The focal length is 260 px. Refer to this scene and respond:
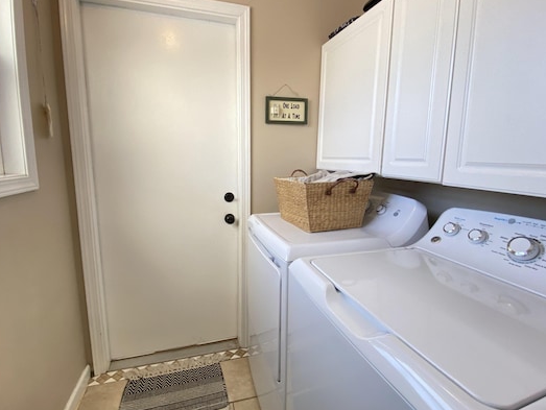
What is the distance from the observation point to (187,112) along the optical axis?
160cm

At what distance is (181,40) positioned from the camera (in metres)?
1.52

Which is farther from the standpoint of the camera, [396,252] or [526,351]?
[396,252]

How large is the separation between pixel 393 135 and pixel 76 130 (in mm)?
1612

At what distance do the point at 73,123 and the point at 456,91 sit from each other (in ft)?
5.78

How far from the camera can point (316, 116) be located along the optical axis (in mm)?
1793

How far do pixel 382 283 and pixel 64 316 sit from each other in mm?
1559

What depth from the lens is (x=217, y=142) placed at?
1678 millimetres

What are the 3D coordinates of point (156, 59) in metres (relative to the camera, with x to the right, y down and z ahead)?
(-0.69, -0.86, 1.50)

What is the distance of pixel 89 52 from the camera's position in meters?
1.40

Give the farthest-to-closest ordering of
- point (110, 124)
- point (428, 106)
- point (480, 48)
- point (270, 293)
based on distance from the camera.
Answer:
1. point (110, 124)
2. point (270, 293)
3. point (428, 106)
4. point (480, 48)

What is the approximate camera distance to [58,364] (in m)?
1.30

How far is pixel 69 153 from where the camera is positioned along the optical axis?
1407 millimetres

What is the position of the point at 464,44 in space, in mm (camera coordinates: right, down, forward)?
(625, -529, 855)

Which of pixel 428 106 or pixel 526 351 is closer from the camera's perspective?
pixel 526 351

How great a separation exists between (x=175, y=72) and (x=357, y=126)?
3.64 ft

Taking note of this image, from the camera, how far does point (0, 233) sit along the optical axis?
890 millimetres

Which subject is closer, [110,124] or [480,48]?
[480,48]

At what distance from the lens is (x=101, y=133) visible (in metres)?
1.48

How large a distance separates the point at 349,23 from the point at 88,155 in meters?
1.63

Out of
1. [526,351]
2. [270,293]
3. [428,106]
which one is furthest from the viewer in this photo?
[270,293]

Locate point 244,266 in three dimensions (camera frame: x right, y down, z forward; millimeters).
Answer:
(-196, 417, 1831)

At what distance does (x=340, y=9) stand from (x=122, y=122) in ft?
5.18
